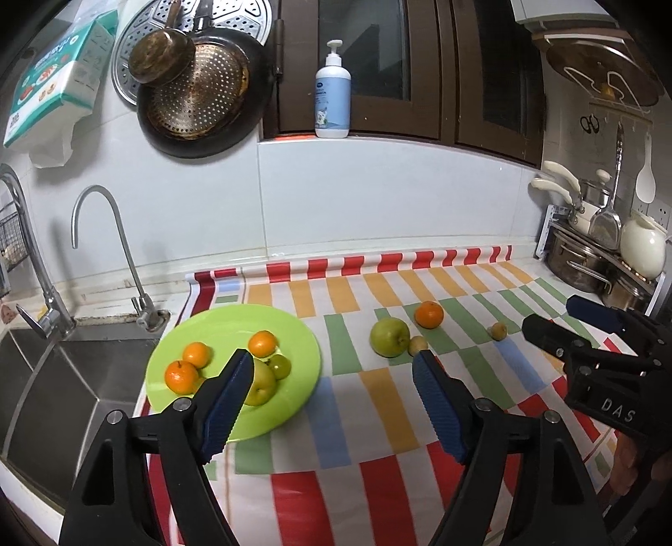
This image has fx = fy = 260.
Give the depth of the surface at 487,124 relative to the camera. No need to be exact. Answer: approximately 18 inches
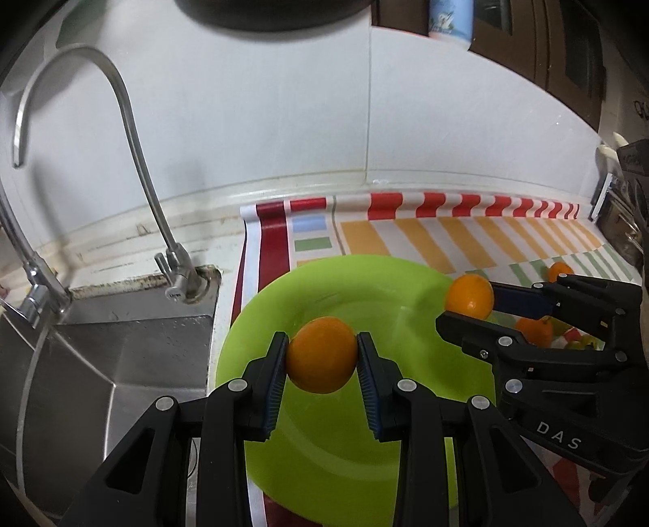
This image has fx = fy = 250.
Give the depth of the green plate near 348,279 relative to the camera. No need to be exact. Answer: approximately 9 inches
